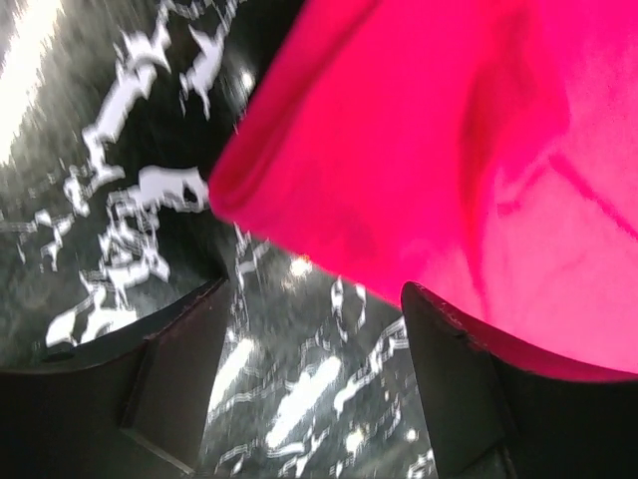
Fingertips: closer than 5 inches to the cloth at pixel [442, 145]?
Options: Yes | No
Yes
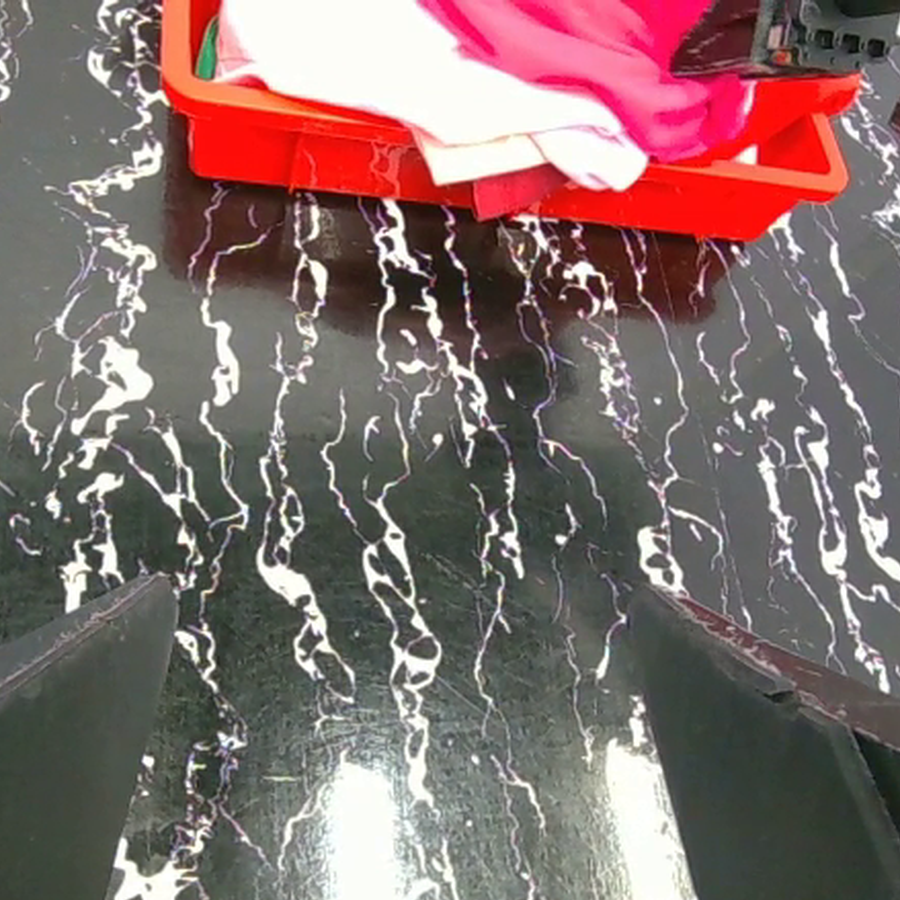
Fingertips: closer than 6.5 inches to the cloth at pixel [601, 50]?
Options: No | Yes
No
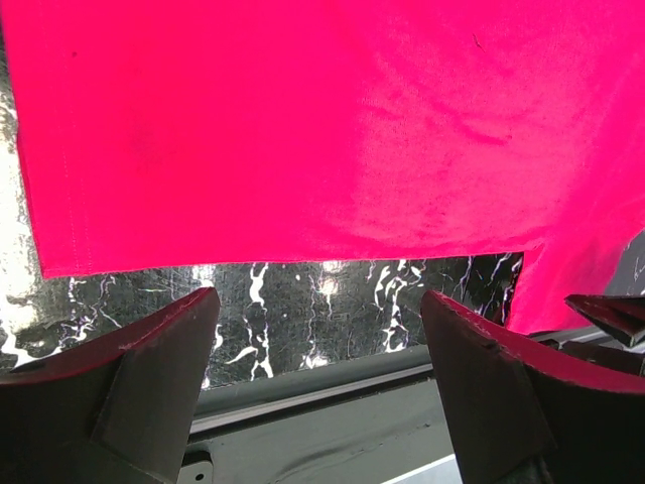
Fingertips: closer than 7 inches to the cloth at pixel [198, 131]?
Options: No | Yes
Yes
